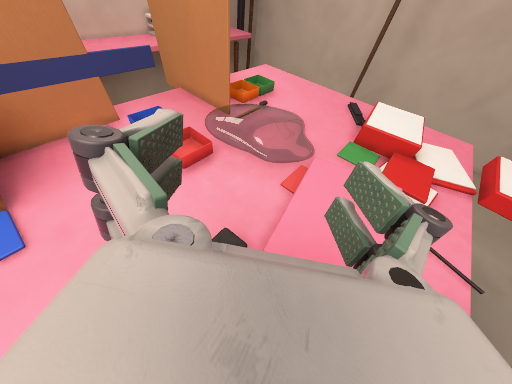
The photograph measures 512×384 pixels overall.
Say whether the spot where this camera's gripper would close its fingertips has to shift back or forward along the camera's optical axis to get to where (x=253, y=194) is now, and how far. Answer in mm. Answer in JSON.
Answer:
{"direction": "forward", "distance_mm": 445}

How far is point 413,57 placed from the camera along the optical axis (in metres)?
1.928

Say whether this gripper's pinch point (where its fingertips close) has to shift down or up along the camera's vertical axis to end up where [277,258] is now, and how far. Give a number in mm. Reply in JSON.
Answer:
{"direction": "down", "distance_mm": 30}

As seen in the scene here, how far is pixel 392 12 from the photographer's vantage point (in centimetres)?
167.9

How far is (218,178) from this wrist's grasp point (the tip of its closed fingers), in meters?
0.491

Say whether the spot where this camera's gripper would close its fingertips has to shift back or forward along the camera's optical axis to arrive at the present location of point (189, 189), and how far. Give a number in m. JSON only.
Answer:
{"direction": "forward", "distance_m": 0.431}

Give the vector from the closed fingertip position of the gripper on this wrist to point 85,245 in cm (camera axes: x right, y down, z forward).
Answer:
(-39.8, 13.6, 29.6)

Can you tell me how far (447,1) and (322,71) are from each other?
3.928 feet

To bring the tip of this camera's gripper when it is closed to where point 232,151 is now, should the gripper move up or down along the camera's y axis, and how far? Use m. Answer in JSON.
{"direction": "up", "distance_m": 0.139}

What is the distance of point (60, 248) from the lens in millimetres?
415

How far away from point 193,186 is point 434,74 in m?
2.700

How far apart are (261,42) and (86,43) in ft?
7.504

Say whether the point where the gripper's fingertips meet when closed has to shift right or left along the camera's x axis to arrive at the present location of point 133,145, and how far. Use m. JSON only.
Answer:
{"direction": "left", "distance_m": 0.054}

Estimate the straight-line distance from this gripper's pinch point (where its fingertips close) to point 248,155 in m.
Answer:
0.577

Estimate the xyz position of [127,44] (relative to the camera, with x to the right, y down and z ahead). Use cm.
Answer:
(-110.8, -127.2, 159.4)

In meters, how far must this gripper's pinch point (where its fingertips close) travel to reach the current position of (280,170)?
0.538

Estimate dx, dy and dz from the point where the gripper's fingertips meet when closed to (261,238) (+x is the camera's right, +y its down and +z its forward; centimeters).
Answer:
(0.8, 13.5, 35.4)

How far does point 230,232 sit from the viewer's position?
1.338 feet

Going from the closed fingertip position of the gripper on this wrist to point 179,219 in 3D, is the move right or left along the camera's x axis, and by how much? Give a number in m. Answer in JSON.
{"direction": "left", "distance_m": 0.024}

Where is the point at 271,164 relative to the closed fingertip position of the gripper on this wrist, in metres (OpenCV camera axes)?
(0.050, -0.086, 0.544)
